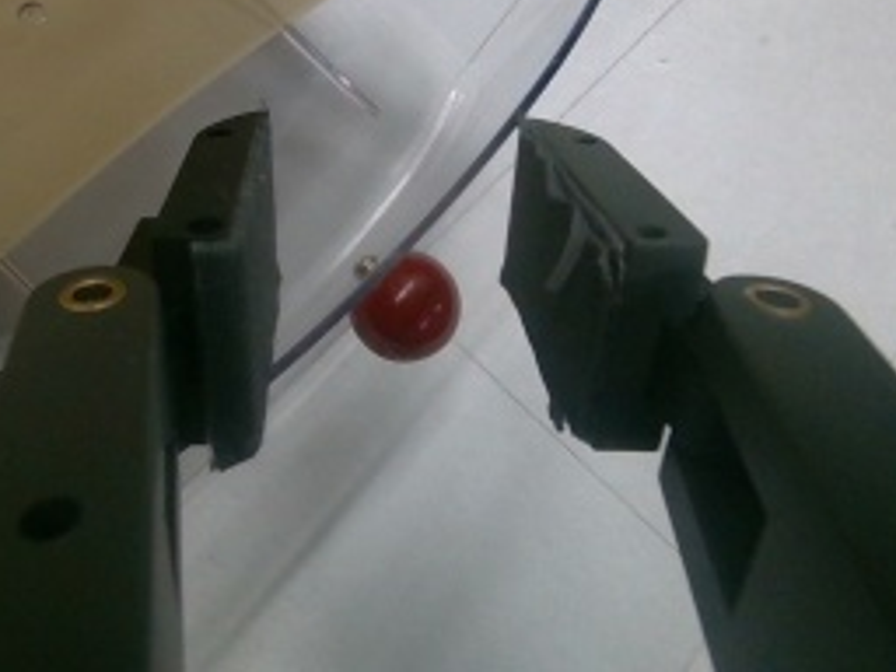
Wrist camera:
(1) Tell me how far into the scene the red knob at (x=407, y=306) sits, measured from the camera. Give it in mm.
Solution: 120 mm
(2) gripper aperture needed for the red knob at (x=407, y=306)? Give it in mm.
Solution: 17 mm
